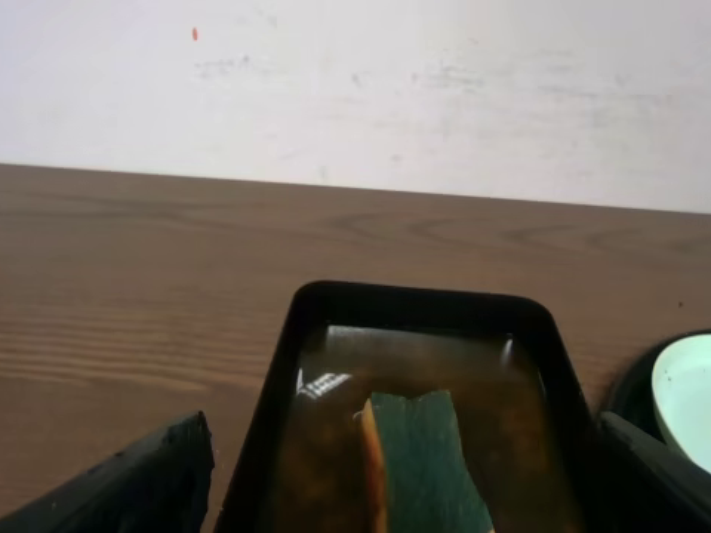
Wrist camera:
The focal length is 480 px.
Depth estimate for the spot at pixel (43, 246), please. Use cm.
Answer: roughly 47.2 cm
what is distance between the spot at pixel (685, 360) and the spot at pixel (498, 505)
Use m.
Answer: roughly 0.201 m
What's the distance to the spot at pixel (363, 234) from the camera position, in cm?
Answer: roughly 51.4 cm
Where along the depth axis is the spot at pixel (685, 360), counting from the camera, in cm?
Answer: roughly 34.0 cm
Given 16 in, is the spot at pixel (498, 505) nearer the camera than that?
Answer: yep
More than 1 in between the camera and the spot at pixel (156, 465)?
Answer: yep
